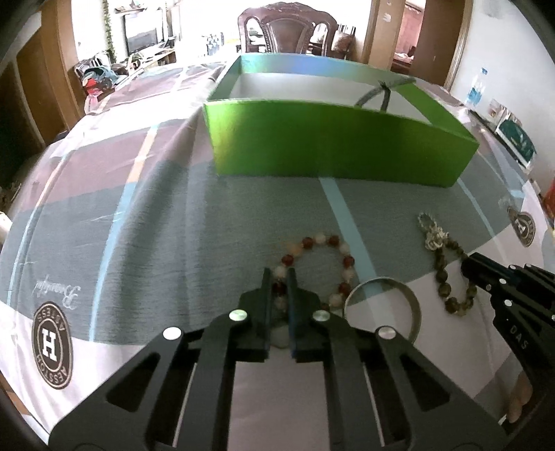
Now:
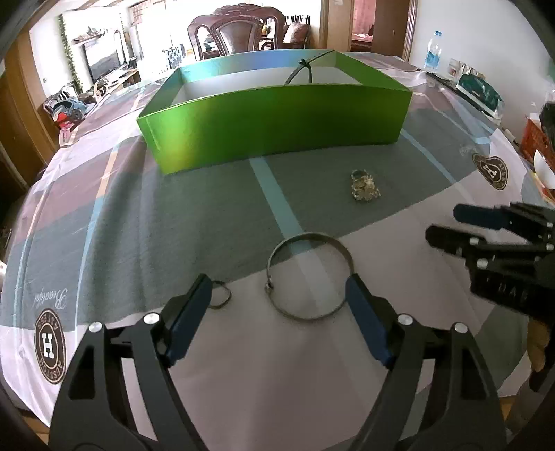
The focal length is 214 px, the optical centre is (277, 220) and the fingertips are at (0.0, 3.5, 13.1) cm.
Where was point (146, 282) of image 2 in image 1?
[191, 306]
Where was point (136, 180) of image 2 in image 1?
[180, 173]
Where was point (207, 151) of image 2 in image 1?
[272, 159]
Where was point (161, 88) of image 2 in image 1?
[224, 73]
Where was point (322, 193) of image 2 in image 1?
[393, 233]
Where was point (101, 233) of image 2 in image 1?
[135, 232]
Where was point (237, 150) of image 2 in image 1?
[304, 164]
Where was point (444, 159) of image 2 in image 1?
[487, 210]
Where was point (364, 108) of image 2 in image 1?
[432, 149]
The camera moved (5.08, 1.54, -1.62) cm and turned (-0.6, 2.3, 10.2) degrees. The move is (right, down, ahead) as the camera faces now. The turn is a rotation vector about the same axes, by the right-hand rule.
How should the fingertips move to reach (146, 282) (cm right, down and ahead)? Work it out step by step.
Same point in image 1: (191, 306)
Lens distortion: too large to triangulate
Depth ~ 13.3 cm
Right of the camera ~ -9.9 cm
Down from the camera ~ 4.6 cm
Offset = (right, down, depth) - fingertips = (-9.9, 4.6, 13.3) - (0.0, 3.5, 13.1) = (-9.9, 1.1, 0.2) cm
Between the fingers? no
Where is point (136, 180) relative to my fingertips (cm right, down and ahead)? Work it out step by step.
Same point in image 1: (180, 173)
Lens distortion: too large to triangulate
Depth ~ 19.6 cm
Right of the camera ~ -15.7 cm
Down from the camera ~ -4.4 cm
Offset = (right, down, depth) - fingertips = (-15.7, -4.4, 19.6) - (0.0, 3.5, 13.1) = (-15.7, -7.9, 6.5) cm
Between the fingers? no
